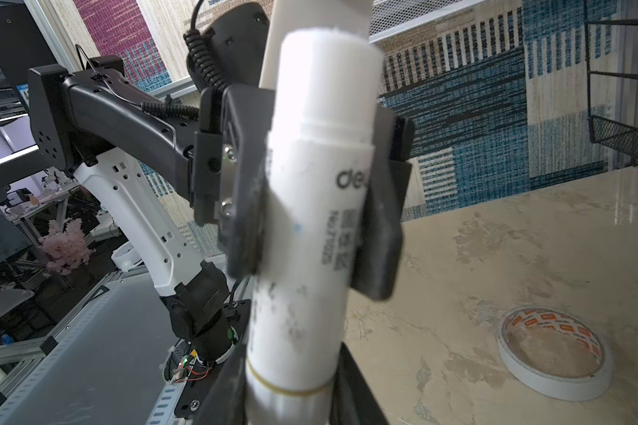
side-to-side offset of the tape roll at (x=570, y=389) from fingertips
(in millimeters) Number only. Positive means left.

-263

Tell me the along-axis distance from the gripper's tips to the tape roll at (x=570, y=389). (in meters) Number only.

0.104

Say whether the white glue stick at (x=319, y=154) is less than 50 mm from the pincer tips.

no

